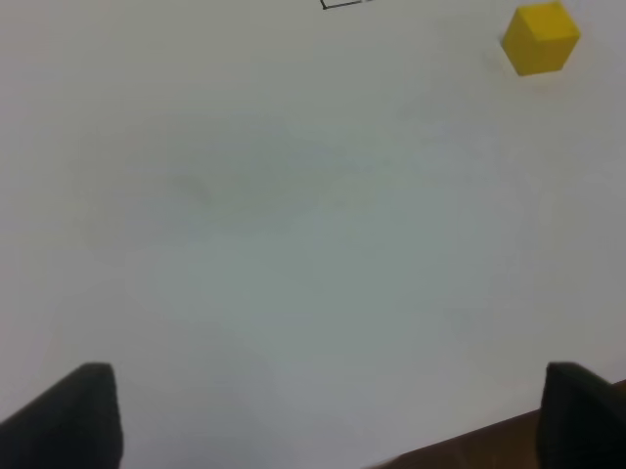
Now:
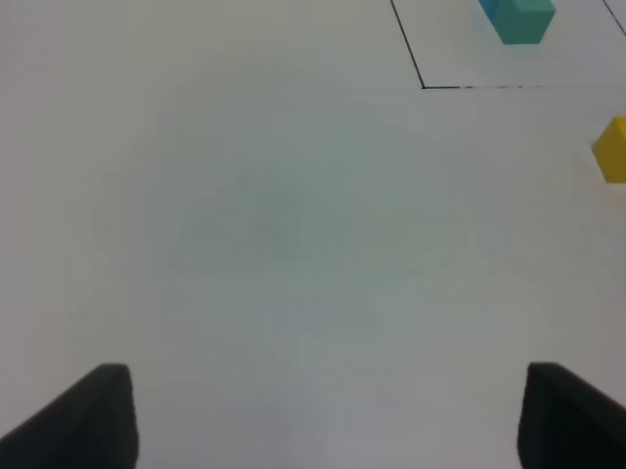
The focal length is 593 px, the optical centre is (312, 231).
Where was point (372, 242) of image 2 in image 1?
[296, 181]
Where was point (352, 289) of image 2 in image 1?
[284, 232]
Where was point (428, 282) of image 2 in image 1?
[358, 210]
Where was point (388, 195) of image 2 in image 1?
[306, 129]
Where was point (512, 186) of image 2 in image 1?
[426, 97]
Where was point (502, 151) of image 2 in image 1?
[412, 63]
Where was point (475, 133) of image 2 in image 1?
[384, 48]
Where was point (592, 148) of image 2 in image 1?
[501, 42]
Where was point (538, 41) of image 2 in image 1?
out of view
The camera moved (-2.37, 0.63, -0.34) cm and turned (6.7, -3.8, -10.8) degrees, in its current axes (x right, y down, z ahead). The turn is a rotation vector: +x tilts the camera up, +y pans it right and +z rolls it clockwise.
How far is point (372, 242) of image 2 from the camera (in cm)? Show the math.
In image 1: (296, 181)
Lens distortion: small
With the camera's turn undone = (296, 181) rotated by (-6.7, 3.8, 10.8) degrees = (338, 252)
Shift in x = 338 - 372 = -34 px
Pixels from centre = 338 - 312 = 26 px
Depth = (focal length · move right - pixels from centre · move ahead) / shift = (593 · (-2.37) - 26 · (-0.34)) / (-34) = (-1405.41 - (-8.84)) / (-34) = -1396.57 / (-34) = 41.1 cm
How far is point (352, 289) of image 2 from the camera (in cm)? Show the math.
In image 1: (284, 232)
Lens distortion: small
With the camera's turn undone = (284, 232) rotated by (-6.7, 3.8, 10.8) degrees = (317, 300)
Shift in x = 317 - 352 = -35 px
Pixels from centre = 317 - 312 = 5 px
Depth = (focal length · move right - pixels from centre · move ahead) / shift = (593 · (-2.37) - 5 · (-0.34)) / (-35) = (-1405.41 - (-1.7)) / (-35) = -1403.71 / (-35) = 40.1 cm
